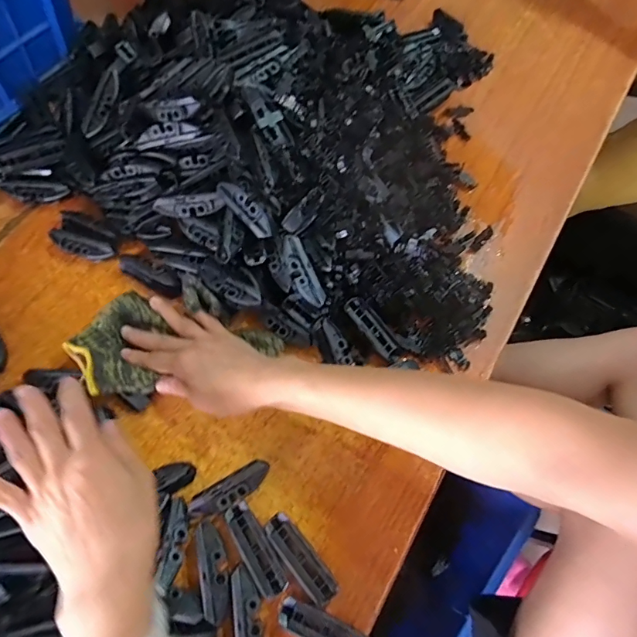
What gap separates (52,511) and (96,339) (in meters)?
0.166

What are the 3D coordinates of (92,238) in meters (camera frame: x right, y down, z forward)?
(-0.231, -0.082, 0.455)

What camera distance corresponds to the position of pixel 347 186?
0.428 metres

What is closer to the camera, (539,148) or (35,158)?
(35,158)

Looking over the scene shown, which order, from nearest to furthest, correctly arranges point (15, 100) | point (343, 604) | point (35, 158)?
point (343, 604), point (35, 158), point (15, 100)

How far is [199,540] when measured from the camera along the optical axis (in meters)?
0.347

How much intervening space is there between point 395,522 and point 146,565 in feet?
0.658

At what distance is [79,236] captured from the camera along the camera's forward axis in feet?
1.493

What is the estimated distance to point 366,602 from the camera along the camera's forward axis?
35.0 centimetres

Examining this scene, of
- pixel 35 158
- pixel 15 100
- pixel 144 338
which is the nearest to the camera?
pixel 144 338

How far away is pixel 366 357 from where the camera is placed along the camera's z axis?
1.412ft

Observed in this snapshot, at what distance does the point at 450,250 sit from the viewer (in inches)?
18.56

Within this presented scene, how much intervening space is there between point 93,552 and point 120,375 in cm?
16.1

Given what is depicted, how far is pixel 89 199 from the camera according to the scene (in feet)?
1.610

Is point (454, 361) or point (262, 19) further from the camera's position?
point (262, 19)

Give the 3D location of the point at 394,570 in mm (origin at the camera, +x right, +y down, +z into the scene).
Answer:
(62, 204, 360)

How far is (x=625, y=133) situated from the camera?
0.746 m

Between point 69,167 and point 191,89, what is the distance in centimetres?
15.9

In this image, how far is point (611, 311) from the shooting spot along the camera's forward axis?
92.0cm

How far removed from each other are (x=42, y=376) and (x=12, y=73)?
1.218ft

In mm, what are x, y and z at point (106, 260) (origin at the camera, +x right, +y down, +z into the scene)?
(-222, -61, 465)

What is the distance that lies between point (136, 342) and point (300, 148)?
0.792ft

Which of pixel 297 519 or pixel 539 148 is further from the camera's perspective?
pixel 539 148
